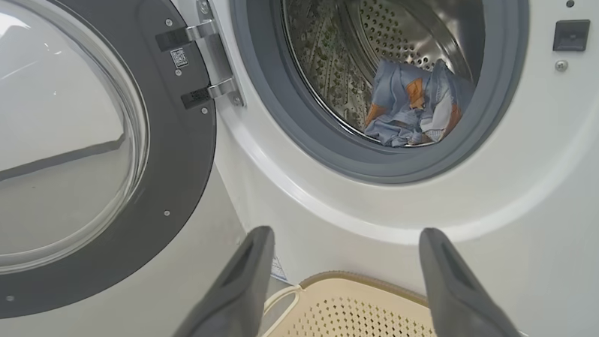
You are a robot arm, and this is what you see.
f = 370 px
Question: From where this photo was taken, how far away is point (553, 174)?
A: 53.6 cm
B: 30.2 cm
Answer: B

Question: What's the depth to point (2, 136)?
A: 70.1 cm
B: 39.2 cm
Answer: B

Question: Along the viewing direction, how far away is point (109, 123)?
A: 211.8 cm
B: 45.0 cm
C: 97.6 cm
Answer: B

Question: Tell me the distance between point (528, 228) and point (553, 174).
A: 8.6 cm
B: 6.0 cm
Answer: B

